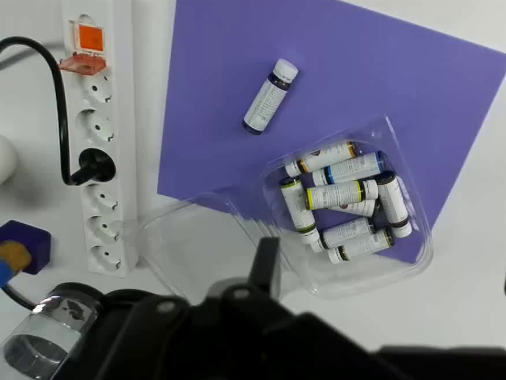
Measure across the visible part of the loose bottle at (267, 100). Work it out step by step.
True size ~ 8.2 cm
Edge pixels: (250, 131), (290, 62)
Apparent size = sqrt((290 - 250)**2 + (131 - 62)**2) = 80 px
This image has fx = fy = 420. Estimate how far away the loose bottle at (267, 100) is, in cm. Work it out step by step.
Distance = focal length * true size / apparent size = 420 * 8.2 / 80 = 43.0 cm
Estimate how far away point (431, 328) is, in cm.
59.1
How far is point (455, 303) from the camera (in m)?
0.57
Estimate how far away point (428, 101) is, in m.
0.44
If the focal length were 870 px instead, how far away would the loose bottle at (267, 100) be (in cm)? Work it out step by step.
Distance = focal length * true size / apparent size = 870 * 8.2 / 80 = 89.2 cm
